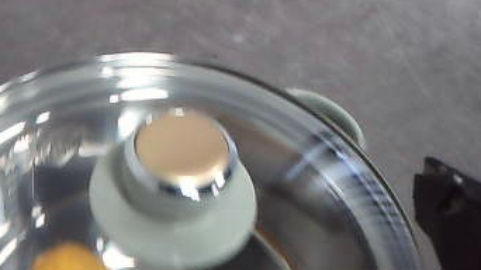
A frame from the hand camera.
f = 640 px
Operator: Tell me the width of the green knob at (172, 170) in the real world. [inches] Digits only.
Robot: 2.4
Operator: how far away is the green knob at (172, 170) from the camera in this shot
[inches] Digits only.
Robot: 9.9
